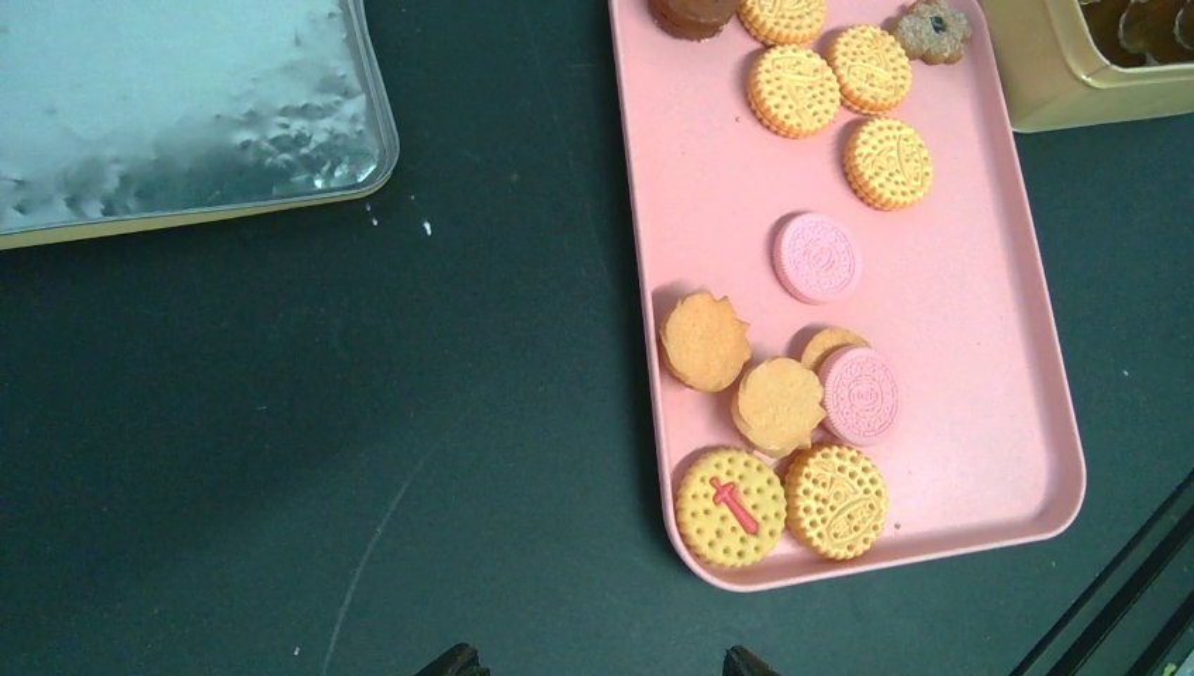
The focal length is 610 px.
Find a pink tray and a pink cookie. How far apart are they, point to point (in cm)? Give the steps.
Pink tray: pixel (980, 457), depth ≈ 29.5 cm
Pink cookie: pixel (818, 261), depth ≈ 28.5 cm
Offset across the image ≈ 12.5 cm
Depth offset = 29.5 − 28.5 = 1.0 cm
Total distance = √(offset across the image² + depth offset²) = √(12.5² + 1.0²) = 12.5 cm
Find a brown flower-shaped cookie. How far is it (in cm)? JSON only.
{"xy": [934, 27], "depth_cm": 32.9}
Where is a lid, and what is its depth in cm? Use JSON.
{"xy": [185, 109], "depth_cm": 23.0}
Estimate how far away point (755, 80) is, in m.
0.291
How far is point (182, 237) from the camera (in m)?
0.226
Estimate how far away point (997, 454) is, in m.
0.298
